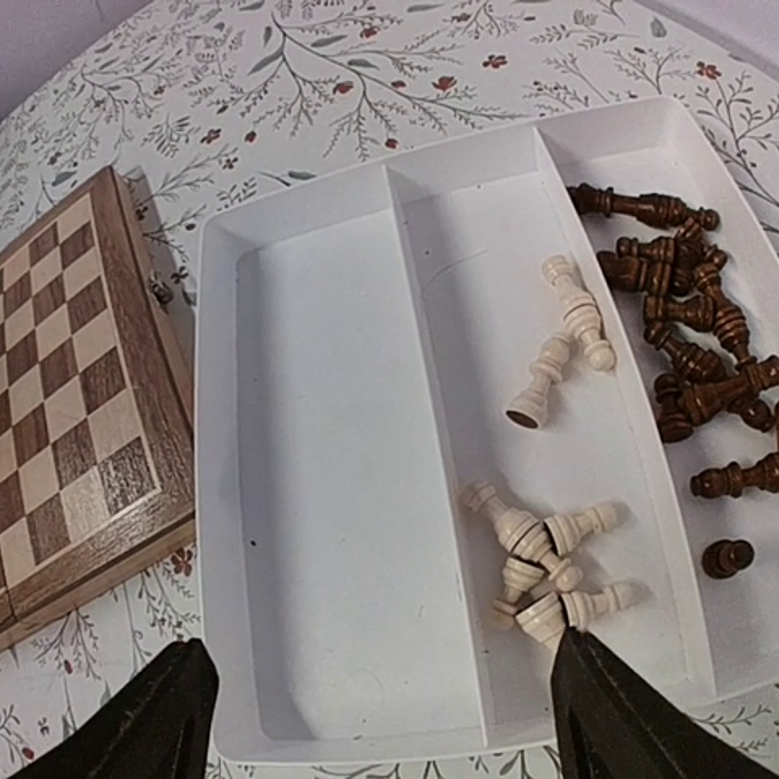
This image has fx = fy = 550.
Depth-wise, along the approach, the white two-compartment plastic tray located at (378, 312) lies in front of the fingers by one hundred ninety-seven millimetres.
